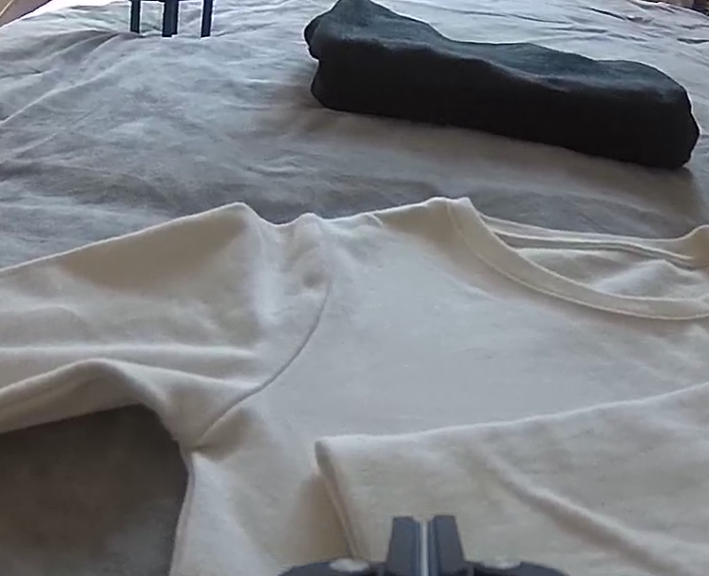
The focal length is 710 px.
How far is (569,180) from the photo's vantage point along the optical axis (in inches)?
16.33

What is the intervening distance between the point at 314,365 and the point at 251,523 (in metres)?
0.071

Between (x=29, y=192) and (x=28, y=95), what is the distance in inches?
6.01

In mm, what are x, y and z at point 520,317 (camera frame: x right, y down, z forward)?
(67, 12, 283)

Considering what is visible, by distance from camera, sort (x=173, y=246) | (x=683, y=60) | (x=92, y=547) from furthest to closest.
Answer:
(x=683, y=60), (x=173, y=246), (x=92, y=547)

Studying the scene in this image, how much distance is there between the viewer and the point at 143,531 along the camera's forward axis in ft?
0.594

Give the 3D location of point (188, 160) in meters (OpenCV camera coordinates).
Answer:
(-0.091, -0.070, 0.378)

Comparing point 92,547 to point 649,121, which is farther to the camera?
point 649,121

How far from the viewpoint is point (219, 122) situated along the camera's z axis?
16.95 inches

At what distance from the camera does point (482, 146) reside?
441mm

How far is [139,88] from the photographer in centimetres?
46.9

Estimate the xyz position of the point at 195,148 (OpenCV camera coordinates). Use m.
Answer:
(-0.090, -0.079, 0.391)

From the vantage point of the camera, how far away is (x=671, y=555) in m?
0.183

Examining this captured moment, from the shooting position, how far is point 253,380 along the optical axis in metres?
0.229

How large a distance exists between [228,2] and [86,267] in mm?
612

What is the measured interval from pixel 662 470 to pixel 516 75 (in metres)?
0.316

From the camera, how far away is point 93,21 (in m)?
0.654

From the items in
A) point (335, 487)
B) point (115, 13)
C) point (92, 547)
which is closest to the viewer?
point (92, 547)

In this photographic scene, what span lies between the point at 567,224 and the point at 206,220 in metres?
0.187

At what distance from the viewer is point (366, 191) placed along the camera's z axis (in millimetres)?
369

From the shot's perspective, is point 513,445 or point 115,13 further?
point 115,13

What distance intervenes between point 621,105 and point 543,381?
274 millimetres

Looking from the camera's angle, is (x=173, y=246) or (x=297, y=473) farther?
(x=173, y=246)
